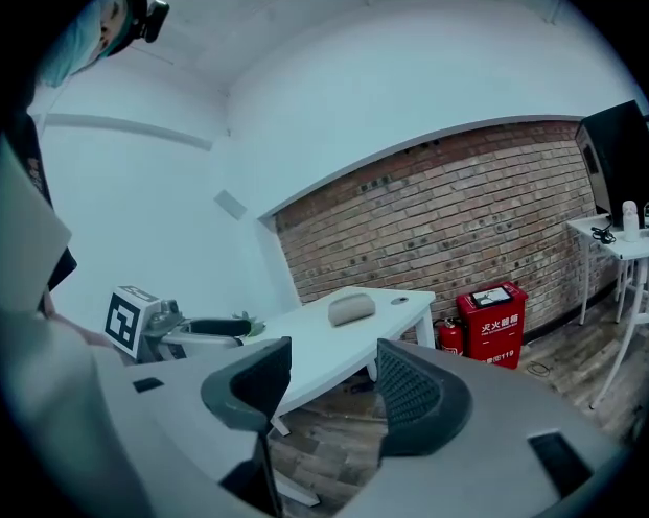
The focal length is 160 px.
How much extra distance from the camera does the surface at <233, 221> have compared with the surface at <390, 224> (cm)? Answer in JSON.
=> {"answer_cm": 15.6}
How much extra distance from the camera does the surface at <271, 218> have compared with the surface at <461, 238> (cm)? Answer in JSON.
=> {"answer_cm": 50.5}
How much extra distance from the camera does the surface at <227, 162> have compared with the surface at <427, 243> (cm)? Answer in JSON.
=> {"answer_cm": 28.2}
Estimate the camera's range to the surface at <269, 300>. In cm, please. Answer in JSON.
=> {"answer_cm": 104.6}
